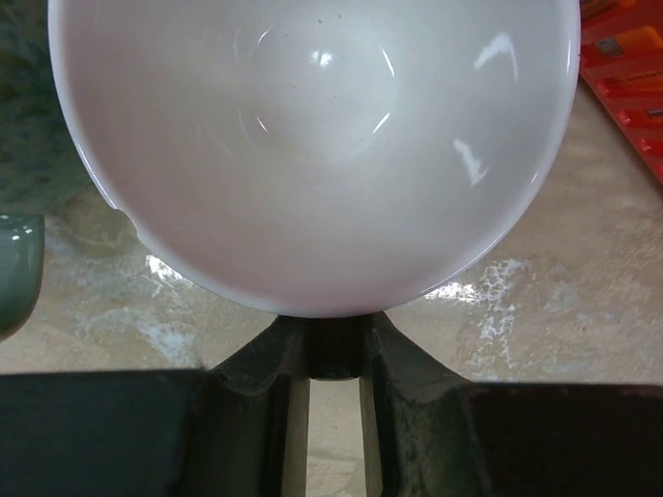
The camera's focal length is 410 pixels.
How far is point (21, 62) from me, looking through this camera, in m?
0.095 m from the camera.
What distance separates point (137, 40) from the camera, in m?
It's about 0.101 m away.
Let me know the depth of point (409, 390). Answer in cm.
That's 6.3 cm.
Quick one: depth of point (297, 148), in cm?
Depth: 15.1 cm.
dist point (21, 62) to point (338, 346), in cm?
I'd say 10.6 cm.
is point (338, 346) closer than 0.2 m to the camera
Yes
